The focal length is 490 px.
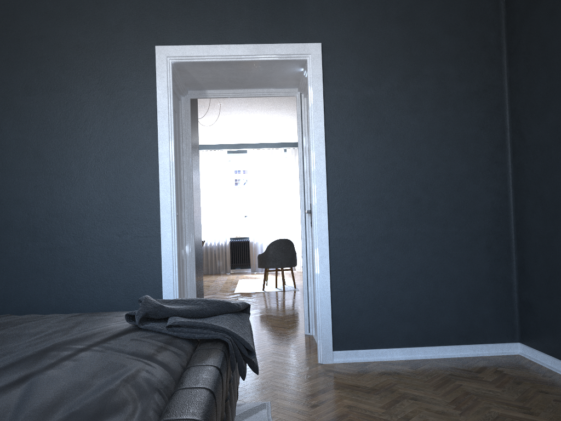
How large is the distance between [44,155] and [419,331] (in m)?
2.93

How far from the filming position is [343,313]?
3.46 metres

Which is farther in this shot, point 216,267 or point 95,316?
point 216,267

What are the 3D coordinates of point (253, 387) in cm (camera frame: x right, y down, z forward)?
(-16, 103, 295)

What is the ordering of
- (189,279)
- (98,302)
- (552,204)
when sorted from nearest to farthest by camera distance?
(552,204), (98,302), (189,279)

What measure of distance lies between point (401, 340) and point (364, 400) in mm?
915

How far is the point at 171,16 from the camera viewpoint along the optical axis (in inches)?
136

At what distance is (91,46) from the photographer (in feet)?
11.2

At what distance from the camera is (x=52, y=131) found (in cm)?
340

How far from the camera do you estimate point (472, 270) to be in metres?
3.51

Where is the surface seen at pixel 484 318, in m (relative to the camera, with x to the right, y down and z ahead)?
(1.47, 0.72, 3.51)

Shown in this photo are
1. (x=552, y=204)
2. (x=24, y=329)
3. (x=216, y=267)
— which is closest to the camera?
(x=24, y=329)

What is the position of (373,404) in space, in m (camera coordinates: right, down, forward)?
(0.50, 1.00, 2.60)

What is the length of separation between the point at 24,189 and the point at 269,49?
1979mm

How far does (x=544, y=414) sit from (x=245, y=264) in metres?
8.78

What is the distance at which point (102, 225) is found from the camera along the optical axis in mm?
3400

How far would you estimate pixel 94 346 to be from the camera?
1487mm

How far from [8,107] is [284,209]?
781cm

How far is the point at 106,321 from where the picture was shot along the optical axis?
188 centimetres

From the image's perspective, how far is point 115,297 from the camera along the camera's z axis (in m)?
3.39

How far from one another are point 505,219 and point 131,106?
2808 mm

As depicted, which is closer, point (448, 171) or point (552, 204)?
point (552, 204)
